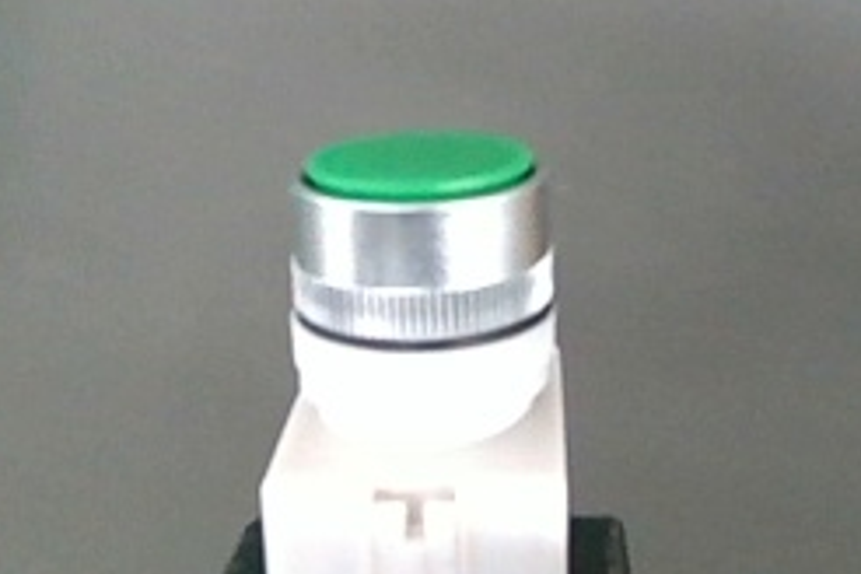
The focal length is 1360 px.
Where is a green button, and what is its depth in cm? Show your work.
Location: (421, 166)
Edge pixels: (306, 166), (533, 166)
Apparent size = 533 − 306 = 227 px
Physical size ≈ 2.4 cm
Depth = focal length × physical size ÷ apparent size = 1360 × 2.4 ÷ 227 = 14.4 cm
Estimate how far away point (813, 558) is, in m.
0.485
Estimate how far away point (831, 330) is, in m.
0.452
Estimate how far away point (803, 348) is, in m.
0.455
